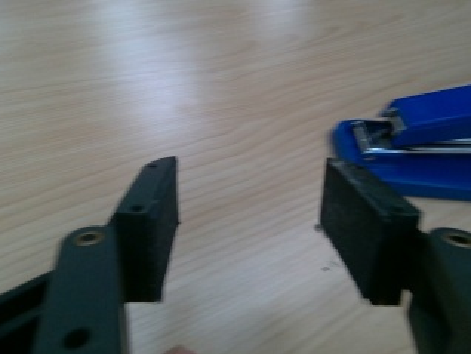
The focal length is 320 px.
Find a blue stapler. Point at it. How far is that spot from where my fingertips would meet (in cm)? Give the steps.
Where the fingertips would meet: pixel (247, 183), depth ≈ 11.2 cm
Blue stapler: pixel (446, 144), depth ≈ 16.9 cm
Forward = object depth − fingertip depth = 16.9 − 11.2 = 5.7 cm
Right of the fingertips ≈ 11.0 cm
Down from the fingertips ≈ -2.0 cm
Straight-line distance = √(forward² + right² + down²) = √(5.7² + 11.0² + (-2.0)²) = 12.5 cm
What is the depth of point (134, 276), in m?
0.077
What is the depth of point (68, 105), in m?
0.208
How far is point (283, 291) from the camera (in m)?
0.137
